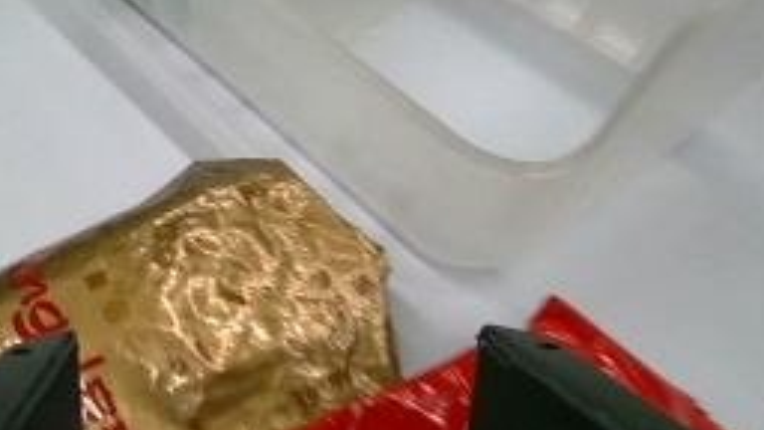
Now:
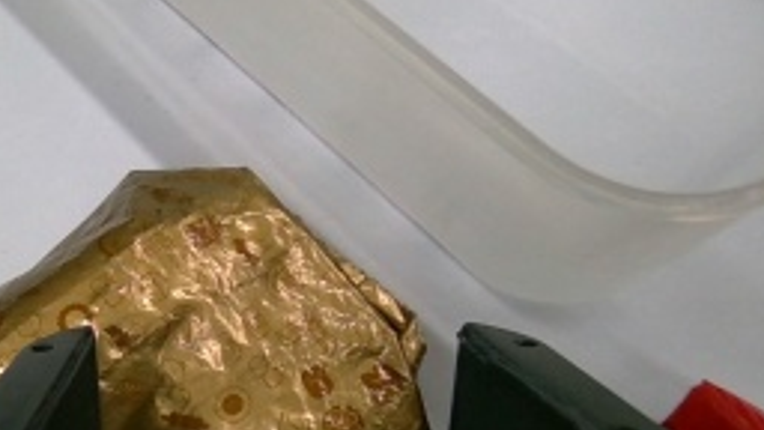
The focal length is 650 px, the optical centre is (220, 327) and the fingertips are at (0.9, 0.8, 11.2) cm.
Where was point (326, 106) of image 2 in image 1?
[326, 138]
